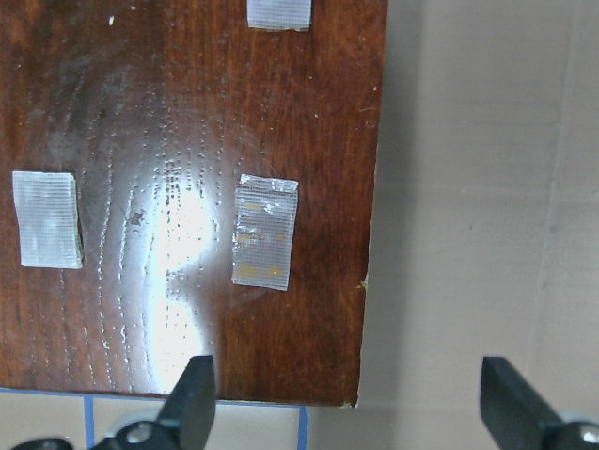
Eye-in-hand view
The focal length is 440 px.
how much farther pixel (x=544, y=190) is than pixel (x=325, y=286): 19 cm.
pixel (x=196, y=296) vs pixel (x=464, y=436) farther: Pixel (x=464, y=436).
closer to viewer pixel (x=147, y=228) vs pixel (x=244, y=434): Pixel (x=147, y=228).
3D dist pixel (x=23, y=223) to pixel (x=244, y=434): 36 cm.
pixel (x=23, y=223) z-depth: 24 cm.
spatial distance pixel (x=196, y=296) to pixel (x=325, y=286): 7 cm.
